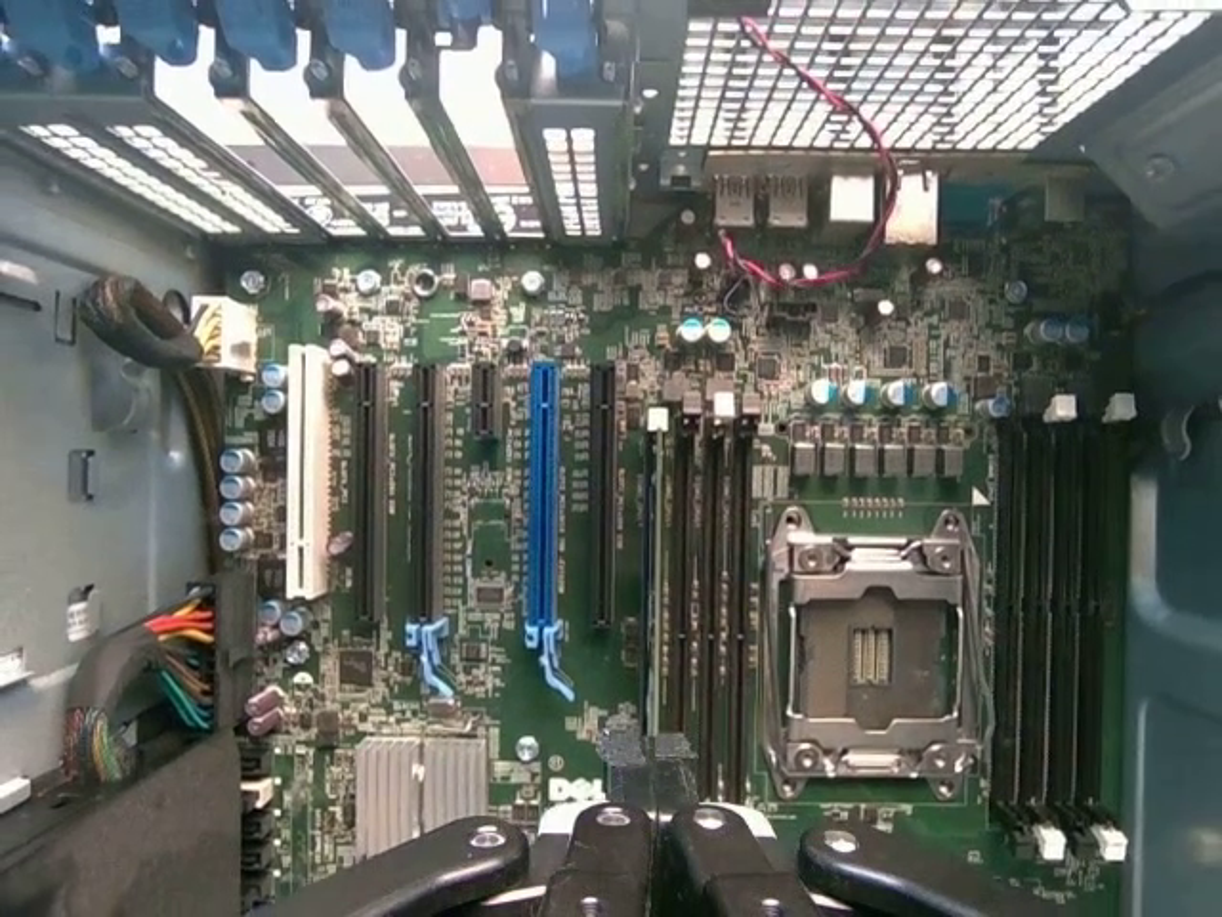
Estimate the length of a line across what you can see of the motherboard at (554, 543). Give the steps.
Real size ≈ 32.2 cm
Edge pixels: (223, 538), (1124, 553)
Size in the image = sqrt((1124 - 223)^2 + (553 - 538)^2) = 901 px
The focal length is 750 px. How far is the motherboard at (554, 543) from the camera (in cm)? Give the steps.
Distance = focal length * real size / size in the image = 750 * 32.2 / 901 = 26.8 cm
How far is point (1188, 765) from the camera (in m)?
0.241
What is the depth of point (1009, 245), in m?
0.268
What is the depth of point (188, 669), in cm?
24.0
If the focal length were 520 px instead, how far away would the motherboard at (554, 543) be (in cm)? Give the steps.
Distance = focal length * real size / size in the image = 520 * 32.2 / 901 = 18.6 cm
